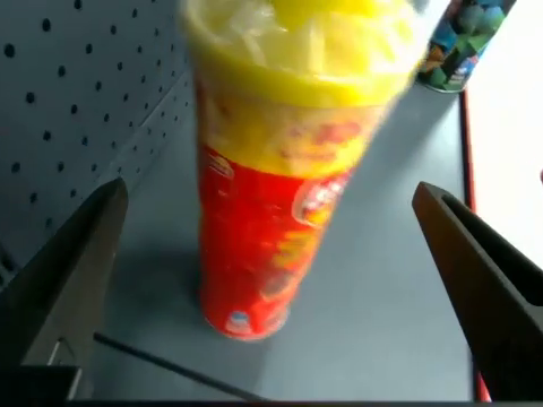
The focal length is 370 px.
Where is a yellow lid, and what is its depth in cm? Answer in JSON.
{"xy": [307, 52], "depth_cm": 9.9}
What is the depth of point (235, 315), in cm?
22.3
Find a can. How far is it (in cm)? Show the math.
Location: (473, 18)
Opposite edges: (439, 25), (483, 51)
Apparent size = √((483 - 439)² + (51 - 25)²) = 51 px
Physical size ≈ 5.7 cm
Depth = focal length · physical size / apparent size = 370 · 5.7 / 51 = 41.4 cm
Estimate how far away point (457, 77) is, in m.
0.45
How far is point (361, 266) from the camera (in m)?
0.30
